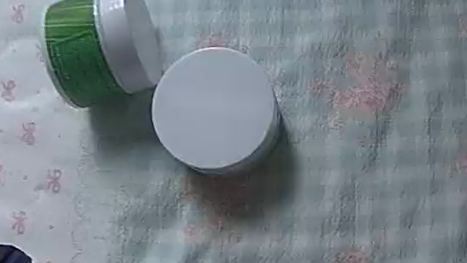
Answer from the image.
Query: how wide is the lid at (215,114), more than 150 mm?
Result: Nope
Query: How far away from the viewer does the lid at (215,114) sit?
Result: 276 mm or so.
